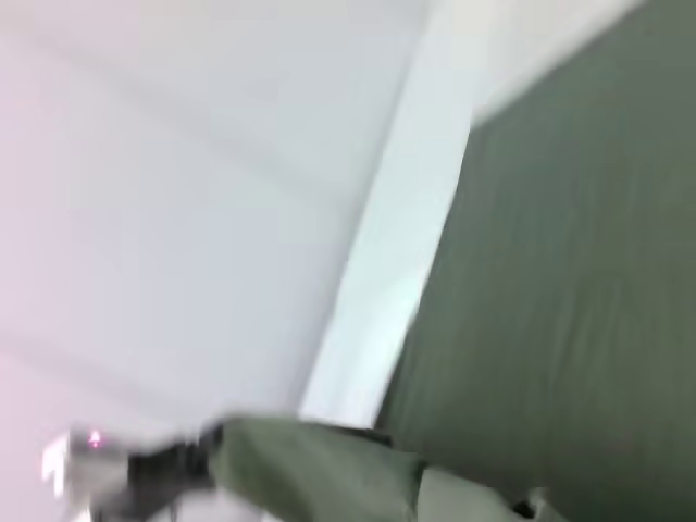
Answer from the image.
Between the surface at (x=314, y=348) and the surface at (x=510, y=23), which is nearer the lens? surface at (x=510, y=23)
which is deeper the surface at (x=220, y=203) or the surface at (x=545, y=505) surface at (x=220, y=203)
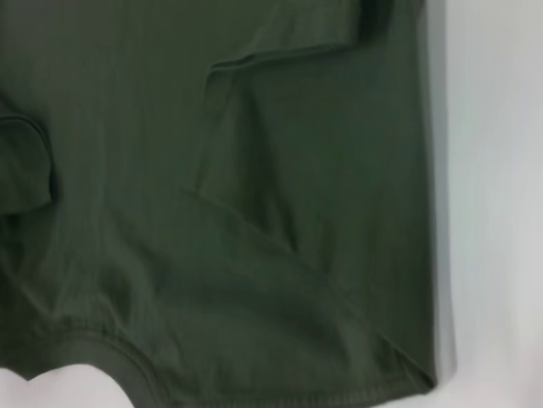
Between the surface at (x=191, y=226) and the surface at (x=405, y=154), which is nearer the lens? surface at (x=405, y=154)
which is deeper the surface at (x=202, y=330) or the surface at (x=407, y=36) surface at (x=202, y=330)
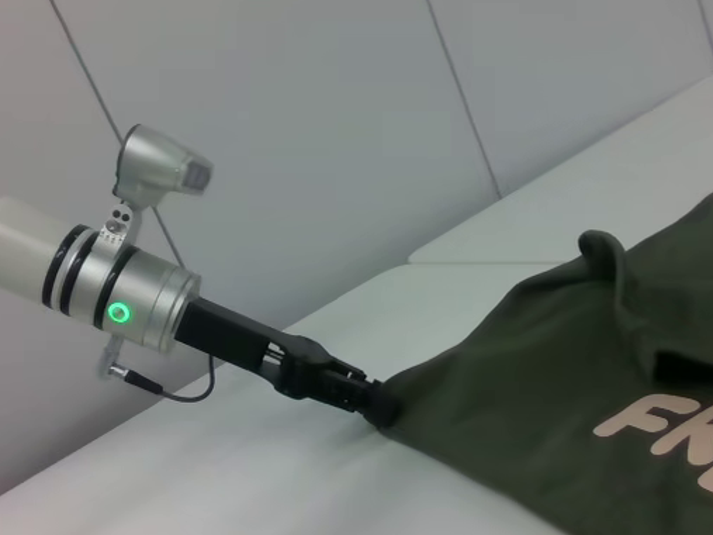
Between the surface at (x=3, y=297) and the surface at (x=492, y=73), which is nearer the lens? surface at (x=3, y=297)
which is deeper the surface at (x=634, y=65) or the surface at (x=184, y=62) surface at (x=634, y=65)
